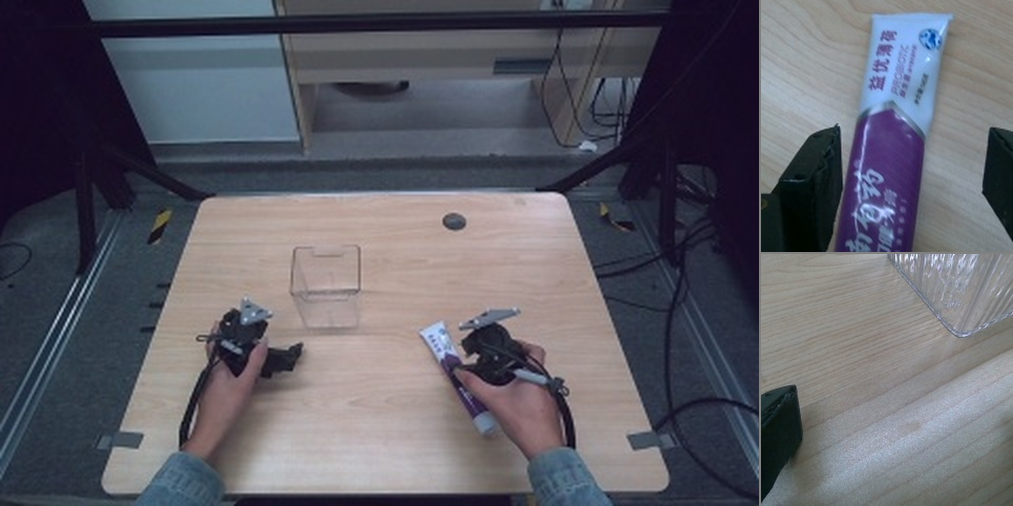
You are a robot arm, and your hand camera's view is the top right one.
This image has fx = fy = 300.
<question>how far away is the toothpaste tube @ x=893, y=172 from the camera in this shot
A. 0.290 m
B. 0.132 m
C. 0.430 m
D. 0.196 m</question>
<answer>B. 0.132 m</answer>
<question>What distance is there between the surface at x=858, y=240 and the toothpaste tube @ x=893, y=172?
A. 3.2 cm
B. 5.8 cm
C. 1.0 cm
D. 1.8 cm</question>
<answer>A. 3.2 cm</answer>
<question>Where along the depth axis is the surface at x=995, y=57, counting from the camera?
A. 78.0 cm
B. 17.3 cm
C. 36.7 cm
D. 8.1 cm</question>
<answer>B. 17.3 cm</answer>
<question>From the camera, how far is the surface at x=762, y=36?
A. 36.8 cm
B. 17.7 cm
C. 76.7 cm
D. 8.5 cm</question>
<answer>B. 17.7 cm</answer>
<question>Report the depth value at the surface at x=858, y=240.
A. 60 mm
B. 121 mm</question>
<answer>B. 121 mm</answer>
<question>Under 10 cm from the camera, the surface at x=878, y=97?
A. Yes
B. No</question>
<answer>B. No</answer>
